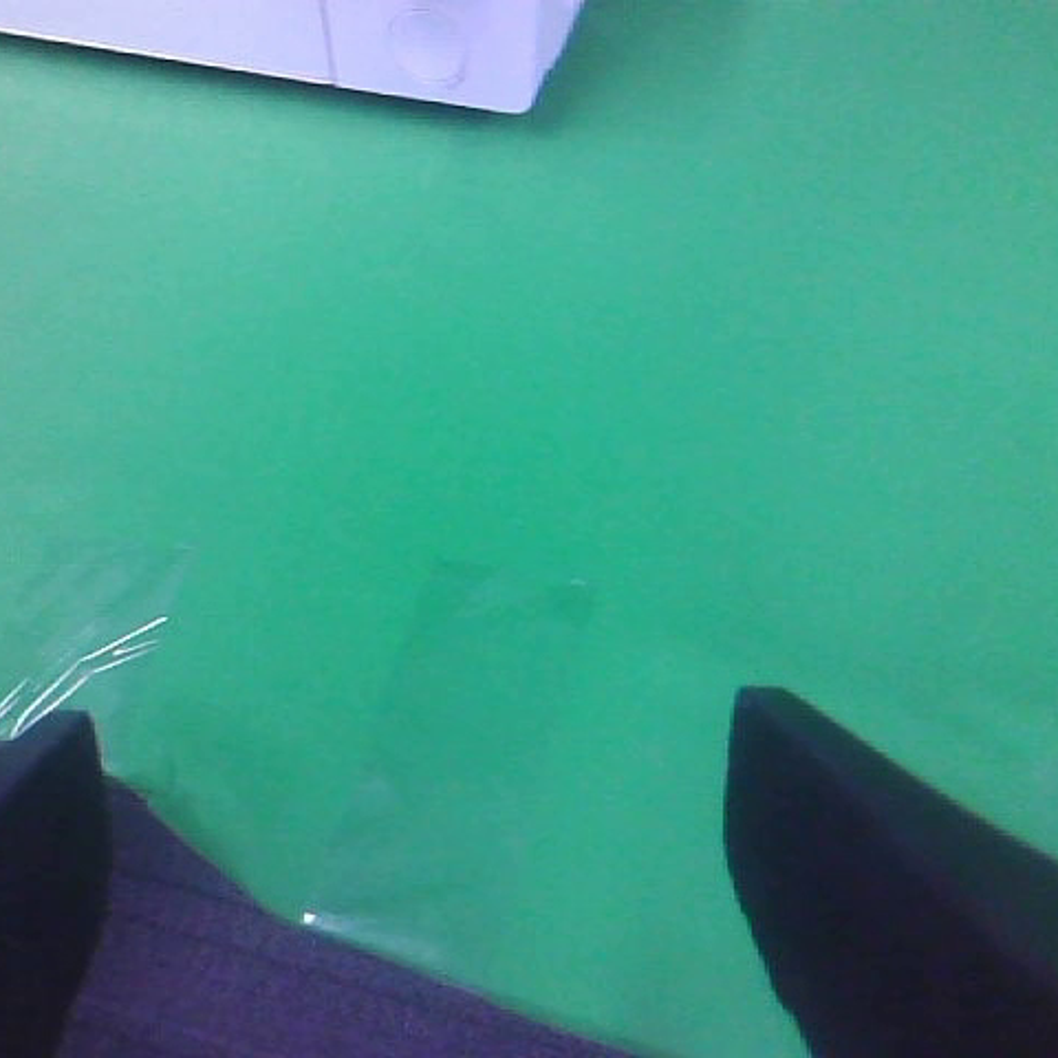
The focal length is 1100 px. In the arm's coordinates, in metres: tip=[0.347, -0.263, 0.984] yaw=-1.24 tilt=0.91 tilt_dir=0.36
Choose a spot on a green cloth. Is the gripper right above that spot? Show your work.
Green cloth: at (616, 331)
Where the gripper would land: (413, 1022)
Error right in the picture ≈ 0.084 m
Error up in the picture ≈ 0.239 m
Picture right, in the arm's axes = (cos(yaw), sin(yaw)) = (cos(-1.24), sin(-1.24)) = (0.325, -0.946)
Picture up, in the arm's axes = (-sin(yaw), cos(yaw)) = (0.946, 0.325)
Move = error right × picture right + error up × picture up = 0.084 × (0.325, -0.946) + 0.239 × (0.946, 0.325) = (0.253, -0.002) m
Target = tip + move = (0.347, -0.263) + (0.253, -0.002) = (0.600, -0.265) m
Length of the move = √(0.253² + (-0.002)²) = 0.253 m
Lined up (within 0.02 m)? 0.253 ≥ 0.02, so no
